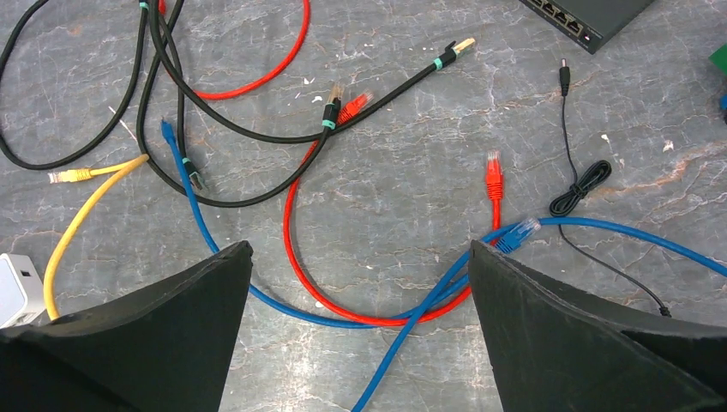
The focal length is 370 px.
(1) In the approach direction, what's the distance between the fingertips and the black network switch at [589, 19]? Round it.
Solution: around 25 cm
(2) How far do I shift left or right to line up with the black network switch at [589, 19]? Round it.
Solution: right: 20 cm
(3) Check whether the red plug at [362, 100] sits less than 10 cm away from the jaw tips. Answer yes or no.
Solution: no
